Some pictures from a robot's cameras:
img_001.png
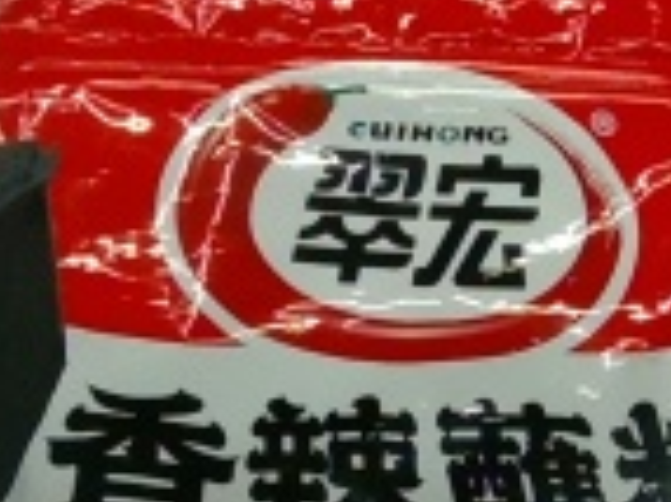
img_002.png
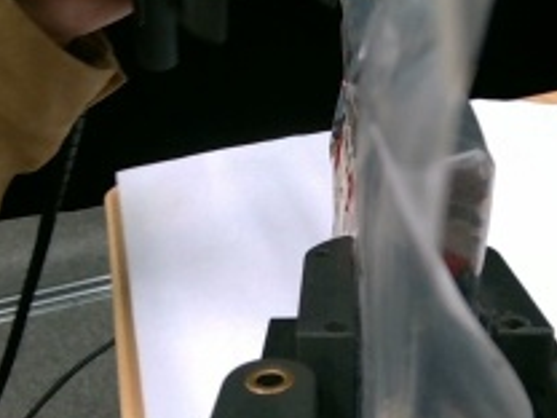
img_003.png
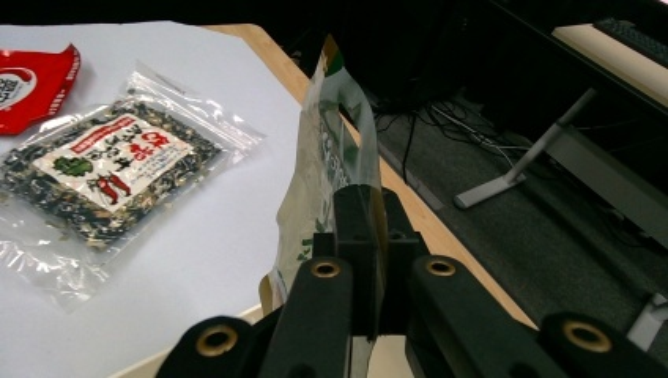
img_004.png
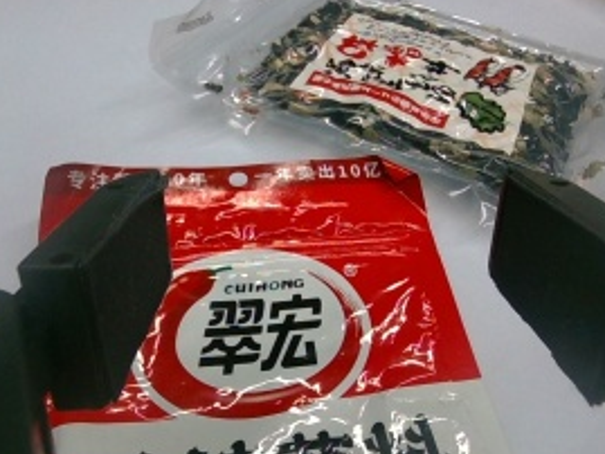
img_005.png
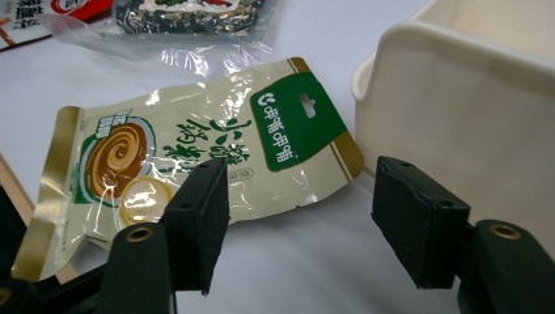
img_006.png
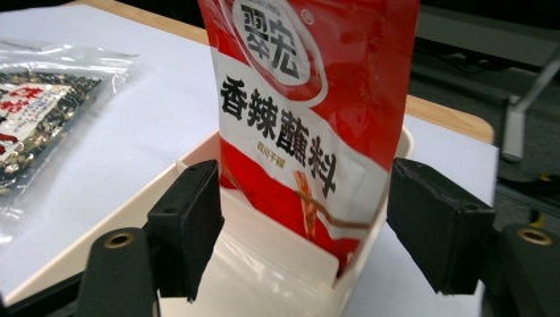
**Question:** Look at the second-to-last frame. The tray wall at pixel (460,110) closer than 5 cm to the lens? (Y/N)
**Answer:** N

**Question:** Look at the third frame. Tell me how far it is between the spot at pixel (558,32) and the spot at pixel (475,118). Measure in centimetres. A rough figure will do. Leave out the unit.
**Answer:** 113

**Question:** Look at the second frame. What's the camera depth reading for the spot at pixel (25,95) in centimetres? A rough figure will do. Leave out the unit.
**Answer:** 37

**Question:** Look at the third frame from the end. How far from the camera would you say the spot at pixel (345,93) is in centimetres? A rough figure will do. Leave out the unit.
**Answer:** 26

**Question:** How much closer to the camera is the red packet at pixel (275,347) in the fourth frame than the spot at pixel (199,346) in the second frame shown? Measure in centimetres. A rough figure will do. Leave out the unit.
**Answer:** 22

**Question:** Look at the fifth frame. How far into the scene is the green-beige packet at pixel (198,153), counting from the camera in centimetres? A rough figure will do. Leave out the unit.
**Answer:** 17

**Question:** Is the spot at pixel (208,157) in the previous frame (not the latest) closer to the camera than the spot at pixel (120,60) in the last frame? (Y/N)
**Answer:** Y

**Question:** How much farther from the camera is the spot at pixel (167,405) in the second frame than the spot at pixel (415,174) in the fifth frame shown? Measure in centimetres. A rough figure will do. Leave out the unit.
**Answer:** 27

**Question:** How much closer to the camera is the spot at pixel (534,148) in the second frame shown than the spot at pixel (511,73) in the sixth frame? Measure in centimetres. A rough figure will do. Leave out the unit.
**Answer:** 116

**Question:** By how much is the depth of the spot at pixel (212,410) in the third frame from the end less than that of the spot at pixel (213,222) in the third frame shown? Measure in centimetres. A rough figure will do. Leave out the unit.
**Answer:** 21

